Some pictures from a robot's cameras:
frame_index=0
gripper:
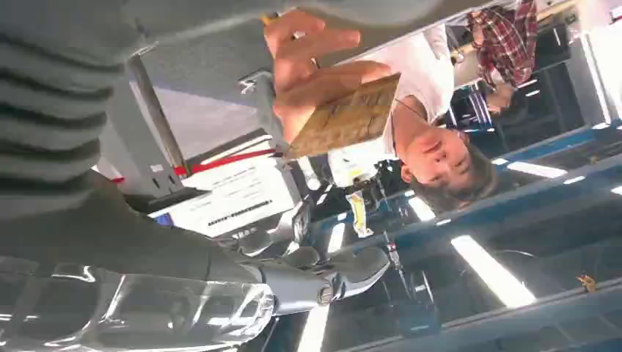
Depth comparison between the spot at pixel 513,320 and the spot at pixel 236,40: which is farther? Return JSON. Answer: {"result": "spot at pixel 236,40"}
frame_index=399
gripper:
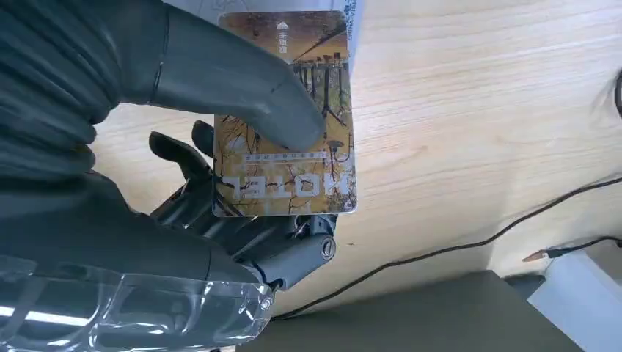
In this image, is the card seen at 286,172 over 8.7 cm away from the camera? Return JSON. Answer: {"result": true}
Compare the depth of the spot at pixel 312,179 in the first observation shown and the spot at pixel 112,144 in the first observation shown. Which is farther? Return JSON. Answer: {"result": "spot at pixel 312,179 in the first observation shown"}
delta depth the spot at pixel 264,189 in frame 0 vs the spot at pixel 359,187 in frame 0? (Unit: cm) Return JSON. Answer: {"result_cm": 435}
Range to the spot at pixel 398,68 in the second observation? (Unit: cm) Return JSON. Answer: {"result_cm": 22}
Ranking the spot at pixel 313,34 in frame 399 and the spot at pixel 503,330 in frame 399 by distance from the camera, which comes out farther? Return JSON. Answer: {"result": "spot at pixel 503,330 in frame 399"}
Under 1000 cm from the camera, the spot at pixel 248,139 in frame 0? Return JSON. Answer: {"result": true}
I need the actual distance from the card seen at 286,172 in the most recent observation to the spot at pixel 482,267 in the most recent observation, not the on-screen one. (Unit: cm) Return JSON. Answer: {"result_cm": 44}
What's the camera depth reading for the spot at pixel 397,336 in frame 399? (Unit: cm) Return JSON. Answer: {"result_cm": 37}
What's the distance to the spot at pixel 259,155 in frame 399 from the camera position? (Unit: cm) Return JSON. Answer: {"result_cm": 12}
